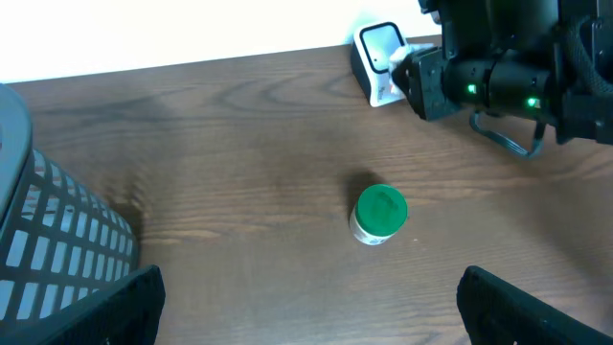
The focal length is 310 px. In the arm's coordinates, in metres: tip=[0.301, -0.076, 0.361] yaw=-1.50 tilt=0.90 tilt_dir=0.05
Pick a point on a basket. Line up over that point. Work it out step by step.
Basket: pixel (69, 250)
Spot straight below the gripper: (300, 311)
Offset right in the image ≈ -0.218 m
Offset up in the image ≈ 0.046 m
Image right, in the arm's axes = (cos(yaw), sin(yaw)) = (cos(-1.50), sin(-1.50)) = (0.071, -0.997)
Image up, in the arm's axes = (-sin(yaw), cos(yaw)) = (0.997, 0.071)
Move = offset right · image right + offset up · image up = -0.218 · (0.071, -0.997) + 0.046 · (0.997, 0.071) = (0.030, 0.221) m
New position = tip + move = (0.301, -0.076) + (0.030, 0.221) = (0.331, 0.145) m
Length of the move = √(0.030² + 0.221²) = 0.223 m
Lined up already (within 0.02 m)? 0.223 ≥ 0.02, so no
